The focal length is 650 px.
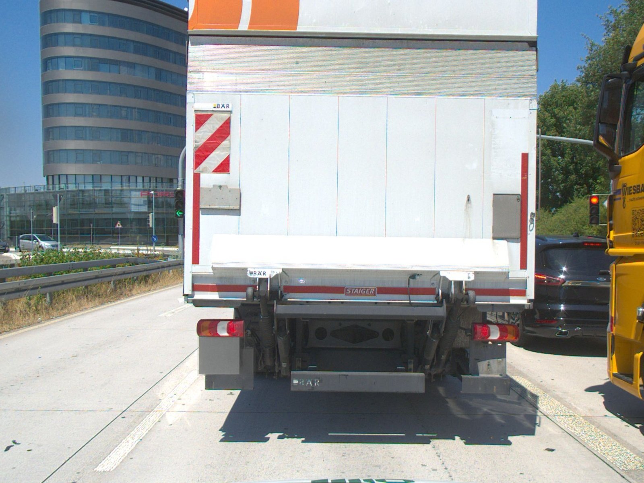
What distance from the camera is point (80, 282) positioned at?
1473 cm

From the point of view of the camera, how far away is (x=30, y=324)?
11.3 metres

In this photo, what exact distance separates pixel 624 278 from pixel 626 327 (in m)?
0.41

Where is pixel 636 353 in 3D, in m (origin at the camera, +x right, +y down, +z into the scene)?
(2.76, 0.94, 5.68)

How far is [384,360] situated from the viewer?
5.22 m

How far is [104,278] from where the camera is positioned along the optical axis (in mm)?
16372

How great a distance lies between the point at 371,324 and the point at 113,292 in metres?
13.0

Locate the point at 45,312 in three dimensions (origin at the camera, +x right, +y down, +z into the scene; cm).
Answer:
(-535, 132, 1261)

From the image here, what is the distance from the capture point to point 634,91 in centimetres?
575

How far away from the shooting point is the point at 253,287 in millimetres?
4674

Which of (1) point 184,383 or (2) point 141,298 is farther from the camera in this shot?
(2) point 141,298

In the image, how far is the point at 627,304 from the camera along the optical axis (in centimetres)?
561

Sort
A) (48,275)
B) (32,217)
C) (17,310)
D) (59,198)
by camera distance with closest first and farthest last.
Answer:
(17,310), (48,275), (32,217), (59,198)

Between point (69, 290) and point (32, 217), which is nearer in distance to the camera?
point (69, 290)

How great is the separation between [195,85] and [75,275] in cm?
1102

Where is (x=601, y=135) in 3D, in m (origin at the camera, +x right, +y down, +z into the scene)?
(2.43, -0.88, 5.61)

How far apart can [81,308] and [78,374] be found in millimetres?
7034

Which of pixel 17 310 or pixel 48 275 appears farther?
pixel 48 275

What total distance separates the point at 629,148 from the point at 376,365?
2951 mm

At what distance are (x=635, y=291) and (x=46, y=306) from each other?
11478 mm

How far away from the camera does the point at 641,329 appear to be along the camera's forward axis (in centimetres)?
540

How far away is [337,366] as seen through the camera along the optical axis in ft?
17.1

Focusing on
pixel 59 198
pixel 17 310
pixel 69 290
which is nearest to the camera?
pixel 17 310
